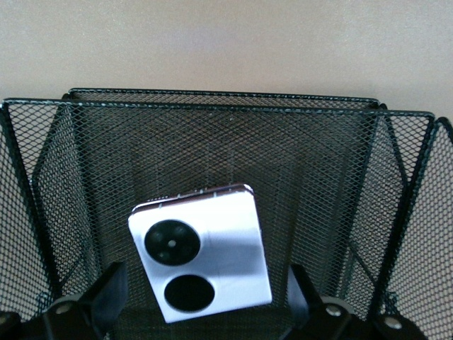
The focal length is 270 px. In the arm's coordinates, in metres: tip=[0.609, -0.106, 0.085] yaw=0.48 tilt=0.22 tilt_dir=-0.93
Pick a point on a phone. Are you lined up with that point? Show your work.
Phone: at (197, 239)
Going straight down, the gripper lands at: (210, 269)
Offset right in the picture ≈ -0.007 m
Offset up in the picture ≈ 0.023 m
Picture right, in the arm's axes = (cos(yaw), sin(yaw)) = (cos(0.48), sin(0.48)) = (0.887, 0.462)
Picture up, in the arm's axes = (-sin(yaw), cos(yaw)) = (-0.462, 0.887)
Move = offset right · picture right + offset up · picture up = -0.007 · (0.887, 0.462) + 0.023 · (-0.462, 0.887) = (-0.017, 0.017) m
Goal = tip + move = (0.609, -0.106) + (-0.017, 0.017) = (0.592, -0.089) m
Distance to move = √((-0.017)² + 0.017²) = 0.024 m
Lined up (within 0.02 m)? 0.024 ≥ 0.02, so no
